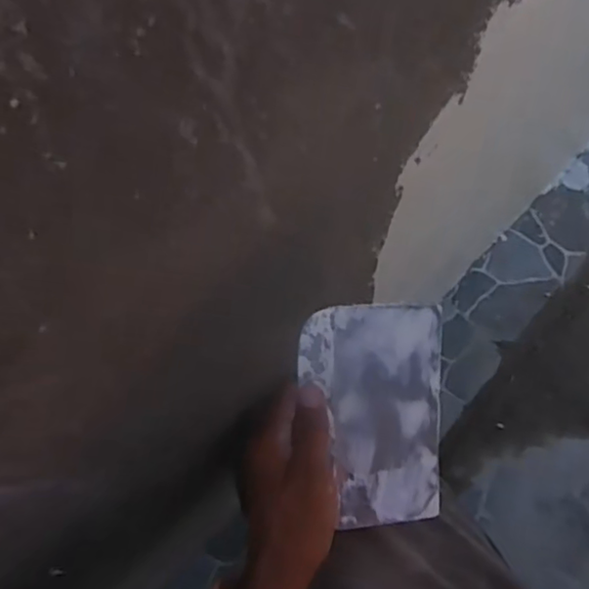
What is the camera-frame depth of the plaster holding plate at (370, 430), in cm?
40.2
